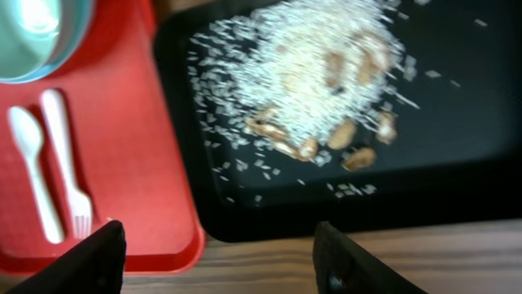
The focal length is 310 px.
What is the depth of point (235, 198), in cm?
28.1
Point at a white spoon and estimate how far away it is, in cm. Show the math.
Pixel: (27, 135)
Edges: (18, 107), (62, 241)
Size in pixels = √((62 − 18)² + (241 − 107)²) = 141 px
True size ≈ 15.3 cm
Distance from the camera = focal length × true size ÷ size in pixels = 310 × 15.3 ÷ 141 = 33.6 cm
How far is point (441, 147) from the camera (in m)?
0.230
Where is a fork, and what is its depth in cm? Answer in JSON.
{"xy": [53, 102], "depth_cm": 29.0}
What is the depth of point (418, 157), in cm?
23.6
